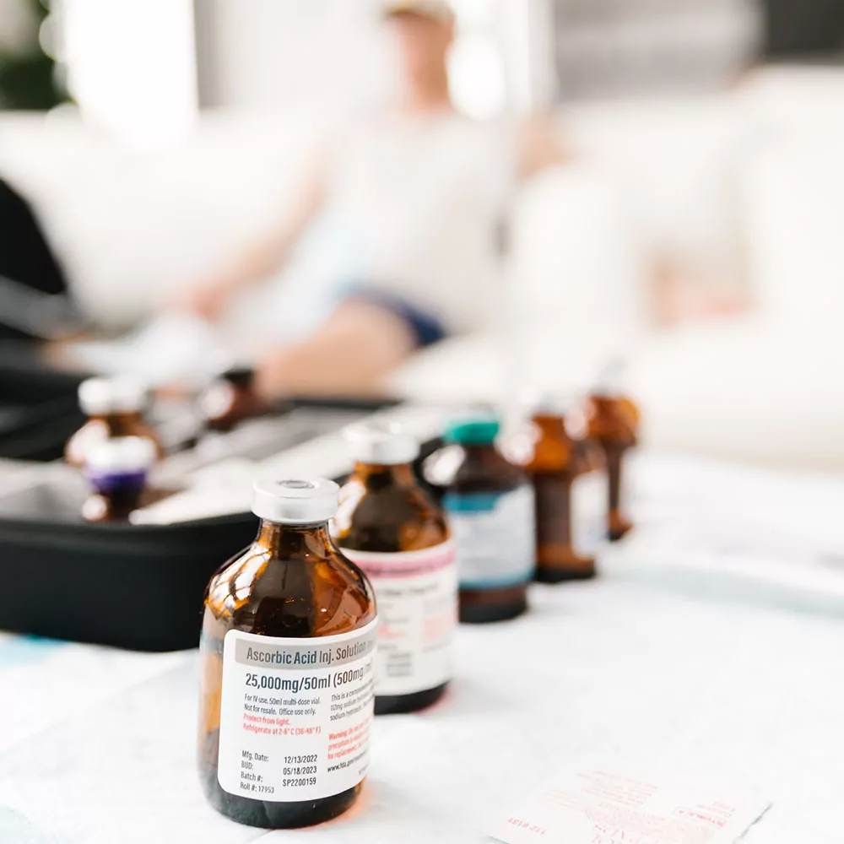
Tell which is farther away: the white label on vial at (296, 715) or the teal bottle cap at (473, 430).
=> The teal bottle cap
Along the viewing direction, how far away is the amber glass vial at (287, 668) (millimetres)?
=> 381 millimetres
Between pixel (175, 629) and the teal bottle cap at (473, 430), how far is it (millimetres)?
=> 111 millimetres
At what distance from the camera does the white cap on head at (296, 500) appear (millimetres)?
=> 387 millimetres
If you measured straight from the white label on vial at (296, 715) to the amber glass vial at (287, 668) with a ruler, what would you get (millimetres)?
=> 12 millimetres
